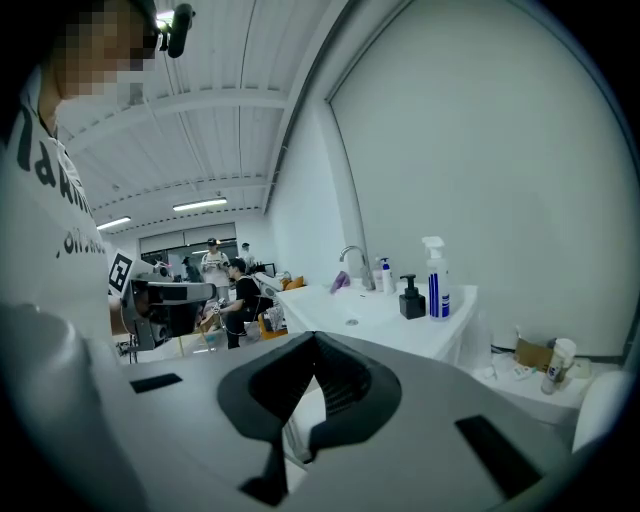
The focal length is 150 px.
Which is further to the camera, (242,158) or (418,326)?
(242,158)

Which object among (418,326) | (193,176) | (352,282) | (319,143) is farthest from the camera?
(193,176)

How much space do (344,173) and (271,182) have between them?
7.263 ft

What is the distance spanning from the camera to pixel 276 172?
248.7cm

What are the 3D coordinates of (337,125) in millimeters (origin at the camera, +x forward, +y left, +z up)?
(1082, -170, 1209)

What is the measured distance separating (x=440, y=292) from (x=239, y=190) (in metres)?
3.88

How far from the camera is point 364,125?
83.9cm

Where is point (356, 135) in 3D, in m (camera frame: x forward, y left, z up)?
(0.932, -0.287, 0.944)

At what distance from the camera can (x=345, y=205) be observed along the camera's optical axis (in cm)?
106.3

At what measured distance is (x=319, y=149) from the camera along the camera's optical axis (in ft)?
3.67

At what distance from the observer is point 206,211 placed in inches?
138.98

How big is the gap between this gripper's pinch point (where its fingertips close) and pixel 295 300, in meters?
0.83

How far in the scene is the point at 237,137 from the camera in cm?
160.9

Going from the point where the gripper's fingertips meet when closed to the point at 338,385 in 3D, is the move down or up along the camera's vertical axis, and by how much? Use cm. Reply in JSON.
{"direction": "down", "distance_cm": 2.3}

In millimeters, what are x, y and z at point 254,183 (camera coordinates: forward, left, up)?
(2730, 1299, 1554)

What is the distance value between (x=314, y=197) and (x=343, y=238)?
578mm

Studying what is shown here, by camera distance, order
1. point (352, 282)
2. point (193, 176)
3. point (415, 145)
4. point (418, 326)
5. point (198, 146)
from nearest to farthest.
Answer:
point (418, 326) → point (415, 145) → point (352, 282) → point (198, 146) → point (193, 176)

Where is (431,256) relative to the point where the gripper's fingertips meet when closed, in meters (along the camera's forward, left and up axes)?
(0.258, -0.323, 0.063)

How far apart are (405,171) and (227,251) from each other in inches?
175.44

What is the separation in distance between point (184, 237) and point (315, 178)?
4.29m

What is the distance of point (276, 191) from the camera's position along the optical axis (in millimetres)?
2828

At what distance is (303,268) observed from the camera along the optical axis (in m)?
2.00

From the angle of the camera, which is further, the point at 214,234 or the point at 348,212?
the point at 214,234

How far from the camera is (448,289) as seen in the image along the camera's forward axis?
33.7 cm

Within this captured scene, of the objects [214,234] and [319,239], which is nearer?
[319,239]

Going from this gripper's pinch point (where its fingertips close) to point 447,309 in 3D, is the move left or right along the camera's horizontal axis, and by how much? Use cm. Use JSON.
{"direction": "right", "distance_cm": 36.6}

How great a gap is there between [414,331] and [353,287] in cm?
58.0
